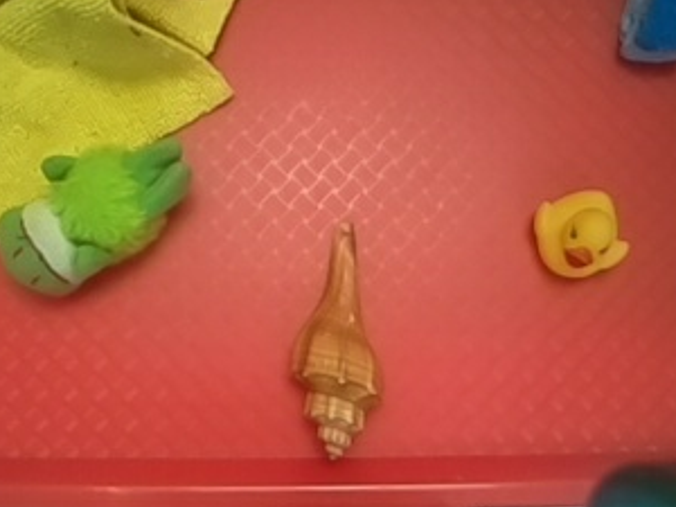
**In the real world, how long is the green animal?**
71 mm

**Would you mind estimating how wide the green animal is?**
43 mm

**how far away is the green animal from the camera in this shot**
257 mm

